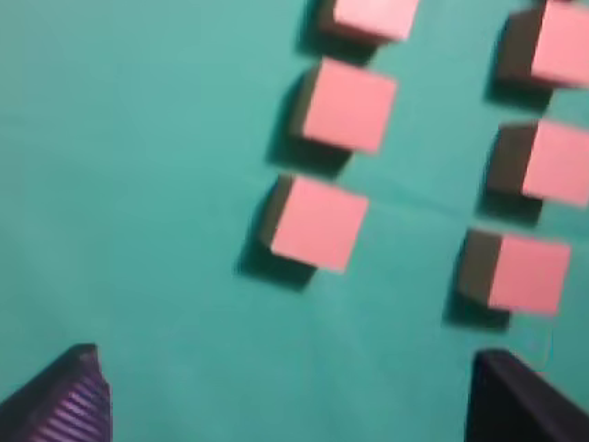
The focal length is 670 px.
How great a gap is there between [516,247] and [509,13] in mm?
101

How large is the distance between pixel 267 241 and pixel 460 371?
11.2 cm

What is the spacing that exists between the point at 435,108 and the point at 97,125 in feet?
0.460

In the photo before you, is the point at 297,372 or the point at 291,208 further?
the point at 297,372

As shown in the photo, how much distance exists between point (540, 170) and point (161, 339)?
16.5 cm

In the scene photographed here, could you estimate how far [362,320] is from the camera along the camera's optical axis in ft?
0.955

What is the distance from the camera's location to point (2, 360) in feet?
0.859

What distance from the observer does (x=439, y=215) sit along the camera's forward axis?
0.293 meters

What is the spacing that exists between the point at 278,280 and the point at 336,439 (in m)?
0.075

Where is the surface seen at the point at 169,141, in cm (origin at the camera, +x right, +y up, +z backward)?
(-4.9, 3.2, -26.7)

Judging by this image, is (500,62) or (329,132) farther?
(500,62)

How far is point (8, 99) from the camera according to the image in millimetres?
253

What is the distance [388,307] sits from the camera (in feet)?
0.962

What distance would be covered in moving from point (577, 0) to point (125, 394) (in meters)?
0.255

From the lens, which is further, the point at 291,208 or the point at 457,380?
the point at 457,380

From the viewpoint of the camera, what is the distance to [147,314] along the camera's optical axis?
0.272m

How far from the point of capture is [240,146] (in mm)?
272

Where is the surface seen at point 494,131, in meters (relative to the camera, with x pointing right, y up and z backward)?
(0.087, 0.039, -0.294)

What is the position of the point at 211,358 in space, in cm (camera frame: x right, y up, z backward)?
(-3.4, -5.6, -27.9)

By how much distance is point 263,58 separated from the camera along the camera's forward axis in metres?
0.271

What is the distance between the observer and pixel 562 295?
1.018 ft
